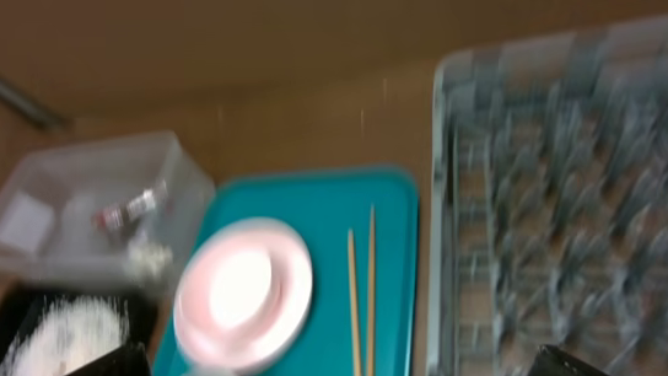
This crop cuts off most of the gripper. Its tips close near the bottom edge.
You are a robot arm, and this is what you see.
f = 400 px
The pale pink plate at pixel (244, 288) - right of the hand or not?
(A) No
(B) Yes
A
So how far away from us is the pale pink plate in this picture?
(A) 0.48 m
(B) 0.22 m
A
